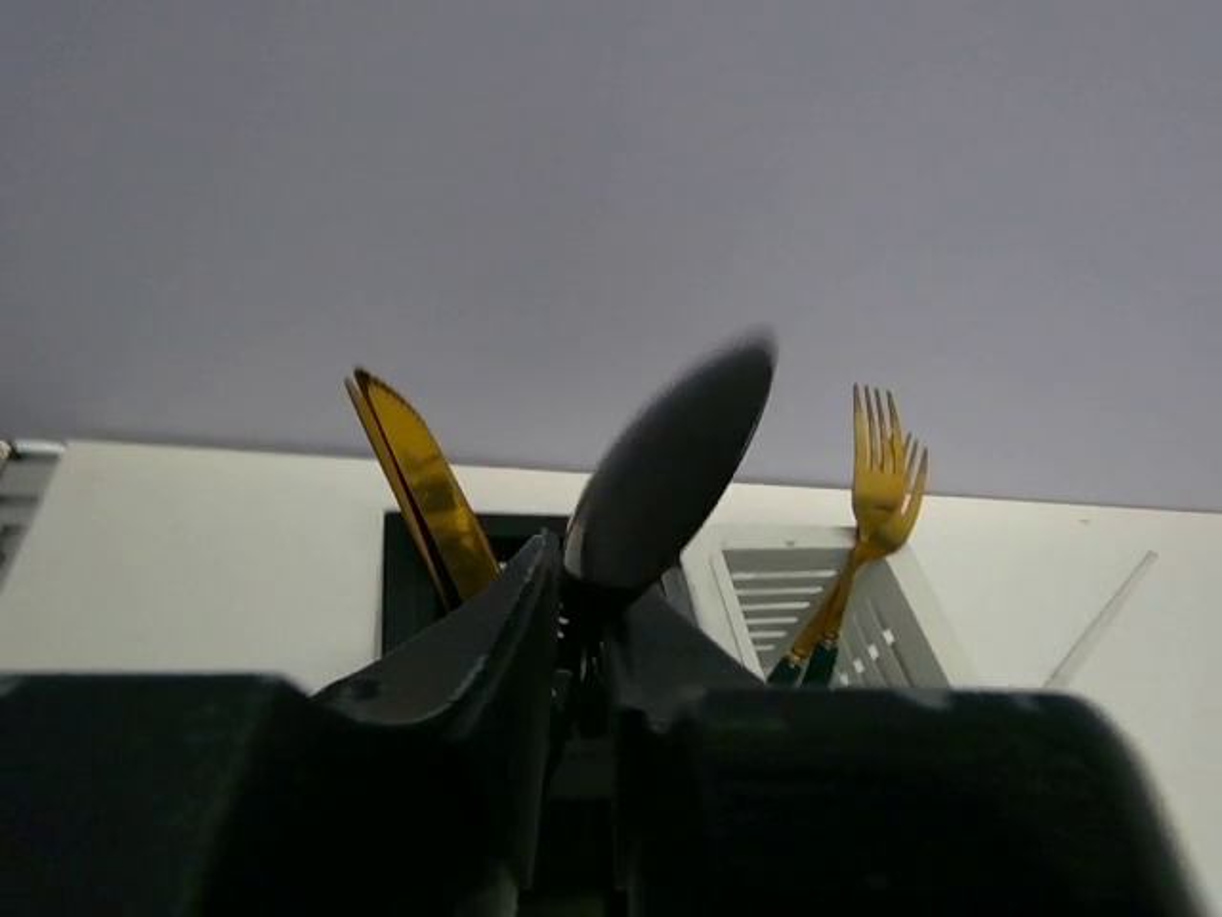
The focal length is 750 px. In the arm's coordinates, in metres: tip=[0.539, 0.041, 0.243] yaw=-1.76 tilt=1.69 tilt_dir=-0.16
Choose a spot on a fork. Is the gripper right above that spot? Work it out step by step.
Fork: at (881, 469)
Spot straight below the gripper: (459, 899)
Offset right in the picture ≈ 0.131 m
Offset up in the picture ≈ 0.122 m
Picture right, in the arm's axes = (cos(yaw), sin(yaw)) = (cos(-1.76), sin(-1.76)) = (-0.188, -0.982)
Picture up, in the arm's axes = (-sin(yaw), cos(yaw)) = (0.982, -0.188)
Move = offset right * picture right + offset up * picture up = 0.131 * (-0.188, -0.982) + 0.122 * (0.982, -0.188) = (0.095, -0.152) m
Target = tip + move = (0.539, 0.041) + (0.095, -0.152) = (0.634, -0.111) m
Length of the move = sqrt(0.095^2 + (-0.152)^2) = 0.179 m
Lined up (within 0.02 m)? 0.179 >= 0.02, so no
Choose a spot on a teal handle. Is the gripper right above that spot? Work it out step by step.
Teal handle: at (821, 667)
Spot straight below the gripper: (459, 899)
Offset right in the picture ≈ 0.130 m
Offset up in the picture ≈ 0.074 m
Picture right, in the arm's axes = (cos(yaw), sin(yaw)) = (cos(-1.76), sin(-1.76)) = (-0.188, -0.982)
Picture up, in the arm's axes = (-sin(yaw), cos(yaw)) = (0.982, -0.188)
Move = offset right * picture right + offset up * picture up = 0.130 * (-0.188, -0.982) + 0.074 * (0.982, -0.188) = (0.048, -0.142) m
Target = tip + move = (0.539, 0.041) + (0.048, -0.142) = (0.587, -0.101) m
Length of the move = sqrt(0.048^2 + (-0.142)^2) = 0.150 m
Lined up (within 0.02 m)? 0.150 >= 0.02, so no
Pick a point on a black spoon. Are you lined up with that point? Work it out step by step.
Black spoon: at (669, 469)
Spot straight below the gripper: (459, 899)
Offset right in the picture ≈ 0.003 m
Offset up in the picture ≈ -0.022 m (measured in the arm's xy plane; from this camera angle, the point appears above the landing spot)
Picture right, in the arm's axes = (cos(yaw), sin(yaw)) = (cos(-1.76), sin(-1.76)) = (-0.188, -0.982)
Picture up, in the arm's axes = (-sin(yaw), cos(yaw)) = (0.982, -0.188)
Move = offset right * picture right + offset up * picture up = 0.003 * (-0.188, -0.982) + (-0.022) * (0.982, -0.188) = (-0.022, 0.001) m
Target = tip + move = (0.539, 0.041) + (-0.022, 0.001) = (0.517, 0.042) m
Length of the move = sqrt((-0.022)^2 + 0.001^2) = 0.022 m
Lined up (within 0.02 m)? 0.022 >= 0.02, so no
